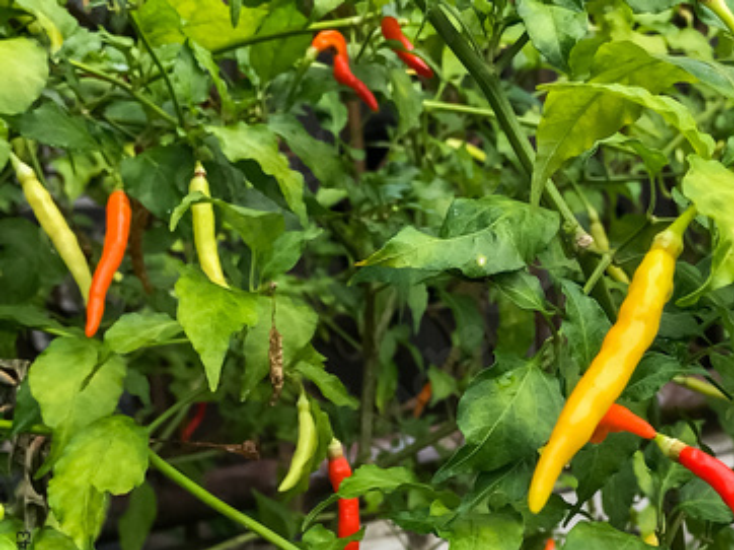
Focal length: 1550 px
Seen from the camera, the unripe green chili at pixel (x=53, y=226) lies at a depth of nineteen inches.
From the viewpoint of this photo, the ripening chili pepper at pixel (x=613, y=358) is fifteen inches away.
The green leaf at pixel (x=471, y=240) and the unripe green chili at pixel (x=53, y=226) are six inches apart.
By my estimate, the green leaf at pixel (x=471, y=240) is sixteen inches from the camera.
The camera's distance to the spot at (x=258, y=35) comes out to twenty inches.
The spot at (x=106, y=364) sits nineteen inches from the camera.
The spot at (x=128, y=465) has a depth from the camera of eighteen inches.
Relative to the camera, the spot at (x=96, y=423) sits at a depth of eighteen inches.
